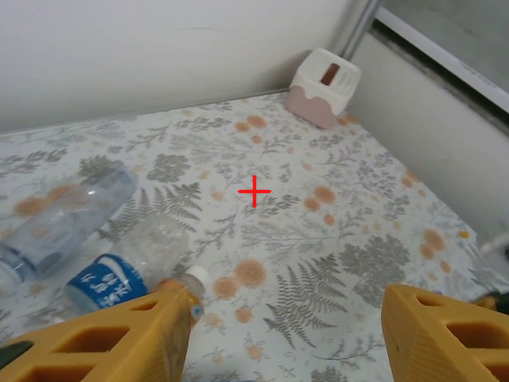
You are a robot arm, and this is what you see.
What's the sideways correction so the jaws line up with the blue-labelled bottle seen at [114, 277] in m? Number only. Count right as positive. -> -0.160
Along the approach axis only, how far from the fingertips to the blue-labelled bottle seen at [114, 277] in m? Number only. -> 0.184
